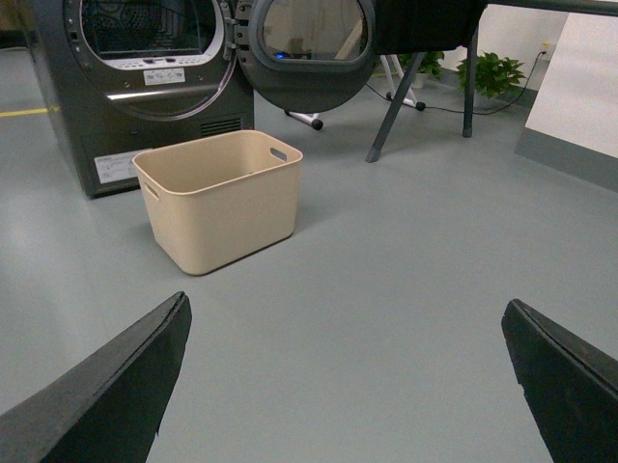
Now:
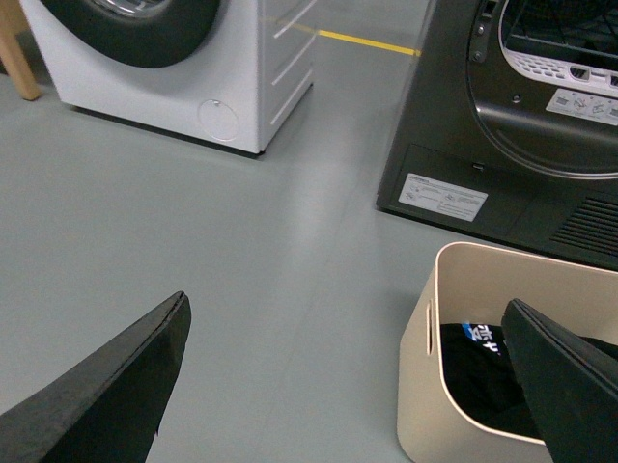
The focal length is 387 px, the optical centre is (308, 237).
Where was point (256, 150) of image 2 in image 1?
hidden
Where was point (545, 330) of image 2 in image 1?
on the gripper
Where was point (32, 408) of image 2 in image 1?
on the gripper
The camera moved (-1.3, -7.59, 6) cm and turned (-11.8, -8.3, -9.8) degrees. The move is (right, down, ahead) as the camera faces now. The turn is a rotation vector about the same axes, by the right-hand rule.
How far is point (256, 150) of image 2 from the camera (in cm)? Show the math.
In image 1: hidden, so can't triangulate
Depth ≈ 102.1 cm
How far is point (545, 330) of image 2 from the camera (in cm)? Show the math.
In image 1: it moves with the camera, so can't triangulate
Depth ≈ 8.3 cm
